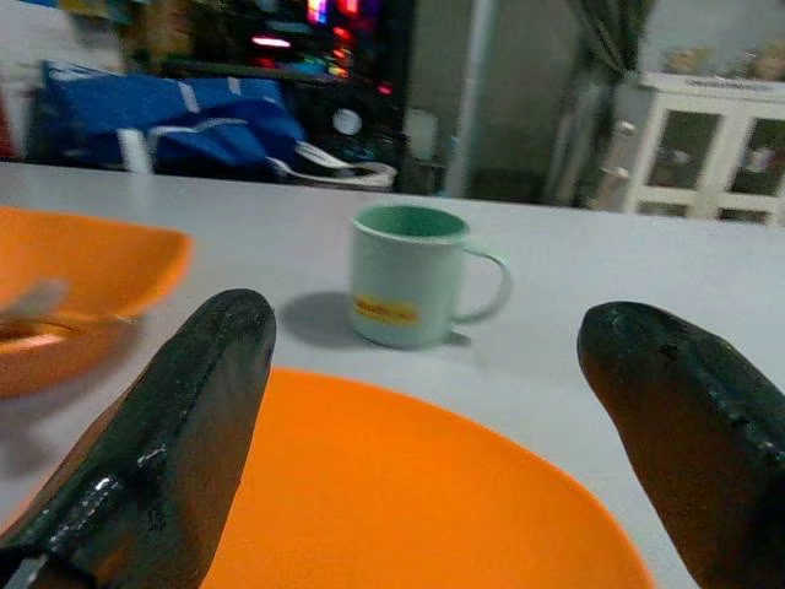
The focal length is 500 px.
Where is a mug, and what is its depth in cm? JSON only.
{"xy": [407, 260], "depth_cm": 30.4}
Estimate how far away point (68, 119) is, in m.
0.70
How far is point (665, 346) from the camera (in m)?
0.08
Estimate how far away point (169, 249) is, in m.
0.32
